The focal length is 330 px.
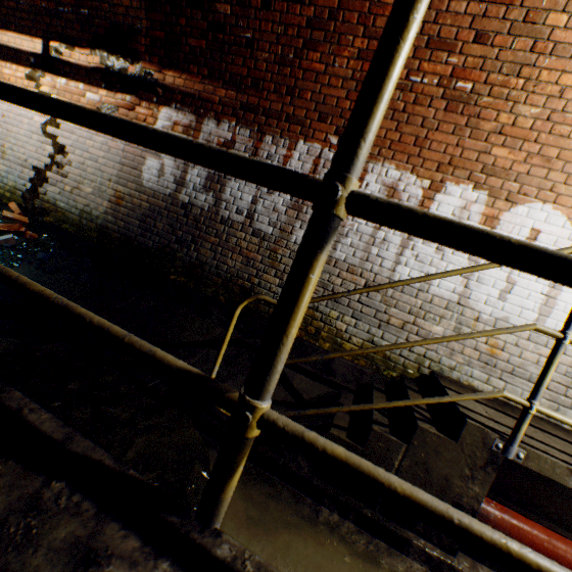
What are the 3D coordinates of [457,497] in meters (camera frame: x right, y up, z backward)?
(1.11, -1.38, -2.18)

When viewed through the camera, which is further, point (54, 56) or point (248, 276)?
point (54, 56)

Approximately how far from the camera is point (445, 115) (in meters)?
3.33

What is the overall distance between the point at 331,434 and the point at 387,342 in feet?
5.07

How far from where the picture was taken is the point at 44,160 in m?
4.93

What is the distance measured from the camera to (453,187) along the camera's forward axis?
11.3ft

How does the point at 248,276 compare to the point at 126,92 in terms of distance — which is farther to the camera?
the point at 126,92

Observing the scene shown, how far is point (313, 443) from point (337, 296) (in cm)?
179

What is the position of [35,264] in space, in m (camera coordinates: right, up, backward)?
(-3.32, 0.29, -4.20)

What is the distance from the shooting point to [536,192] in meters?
3.23

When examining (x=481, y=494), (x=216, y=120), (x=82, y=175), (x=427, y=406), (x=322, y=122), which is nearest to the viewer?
(x=481, y=494)

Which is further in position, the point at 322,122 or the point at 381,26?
the point at 322,122

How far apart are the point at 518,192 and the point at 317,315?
2.35m

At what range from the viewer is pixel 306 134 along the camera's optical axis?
3813 millimetres

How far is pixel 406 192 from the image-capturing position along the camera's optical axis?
356 centimetres

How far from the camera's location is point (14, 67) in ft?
16.6

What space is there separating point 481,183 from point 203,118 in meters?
3.34

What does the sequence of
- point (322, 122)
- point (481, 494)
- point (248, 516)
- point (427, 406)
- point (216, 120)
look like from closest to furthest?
point (248, 516) < point (481, 494) < point (427, 406) < point (322, 122) < point (216, 120)

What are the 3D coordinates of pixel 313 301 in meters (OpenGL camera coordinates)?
(0.20, -0.12, -2.41)

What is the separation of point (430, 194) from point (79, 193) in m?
4.81

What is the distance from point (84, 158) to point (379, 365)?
5007 millimetres

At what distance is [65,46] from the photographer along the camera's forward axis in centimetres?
466

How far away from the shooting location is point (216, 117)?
4.13 meters
